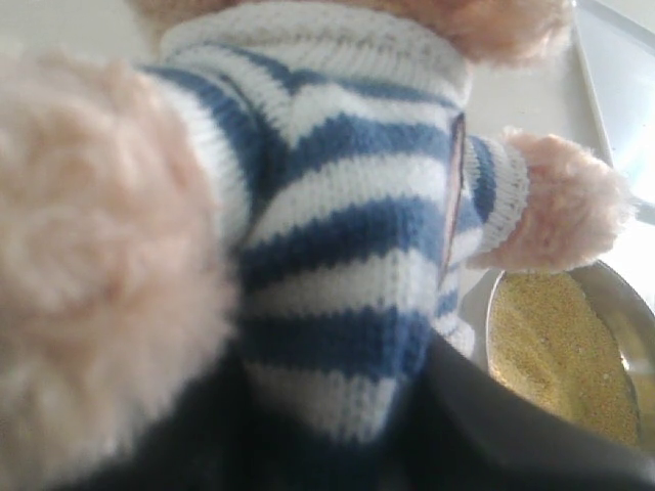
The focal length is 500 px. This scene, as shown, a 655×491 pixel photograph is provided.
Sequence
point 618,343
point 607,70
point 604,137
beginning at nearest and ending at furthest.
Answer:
point 618,343 < point 604,137 < point 607,70

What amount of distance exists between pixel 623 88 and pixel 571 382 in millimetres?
379

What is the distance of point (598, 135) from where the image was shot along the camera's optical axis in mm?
459

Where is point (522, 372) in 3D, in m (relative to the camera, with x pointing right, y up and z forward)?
(0.098, -0.074, 0.252)

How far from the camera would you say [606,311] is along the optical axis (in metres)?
0.290

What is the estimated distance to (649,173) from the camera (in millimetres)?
469

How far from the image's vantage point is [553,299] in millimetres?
283

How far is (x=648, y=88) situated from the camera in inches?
21.43

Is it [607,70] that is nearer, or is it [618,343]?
[618,343]

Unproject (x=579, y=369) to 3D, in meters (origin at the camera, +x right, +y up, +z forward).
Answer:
(0.136, -0.079, 0.272)

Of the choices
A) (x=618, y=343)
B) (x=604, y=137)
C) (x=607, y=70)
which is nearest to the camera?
(x=618, y=343)

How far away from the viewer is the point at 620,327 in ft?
0.945

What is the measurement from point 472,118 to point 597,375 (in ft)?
0.662

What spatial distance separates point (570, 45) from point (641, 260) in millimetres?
221

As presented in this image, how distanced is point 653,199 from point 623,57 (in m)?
0.188

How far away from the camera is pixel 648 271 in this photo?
0.404m

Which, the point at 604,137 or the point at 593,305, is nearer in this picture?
the point at 593,305

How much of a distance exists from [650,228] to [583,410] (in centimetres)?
23.9

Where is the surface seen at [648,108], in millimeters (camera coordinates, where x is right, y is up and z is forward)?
(332, 117, 524)

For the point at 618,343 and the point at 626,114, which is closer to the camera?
the point at 618,343

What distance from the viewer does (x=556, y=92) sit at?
18.06 inches

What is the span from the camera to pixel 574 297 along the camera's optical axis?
0.289 meters

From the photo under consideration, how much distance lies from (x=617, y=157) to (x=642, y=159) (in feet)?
0.122
